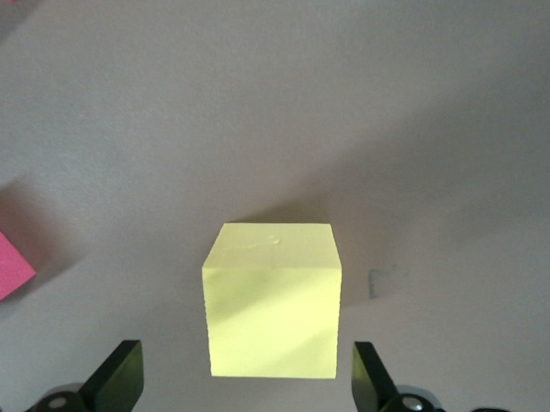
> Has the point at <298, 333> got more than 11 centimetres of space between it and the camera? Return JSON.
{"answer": true}
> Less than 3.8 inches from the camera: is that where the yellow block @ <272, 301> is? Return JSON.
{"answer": false}
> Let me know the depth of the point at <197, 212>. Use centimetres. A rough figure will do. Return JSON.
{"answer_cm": 23}
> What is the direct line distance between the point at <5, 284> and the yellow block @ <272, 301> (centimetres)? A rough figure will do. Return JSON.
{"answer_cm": 16}
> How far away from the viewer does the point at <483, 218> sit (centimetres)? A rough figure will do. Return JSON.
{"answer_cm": 22}
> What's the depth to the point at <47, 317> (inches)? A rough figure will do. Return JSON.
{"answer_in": 10}
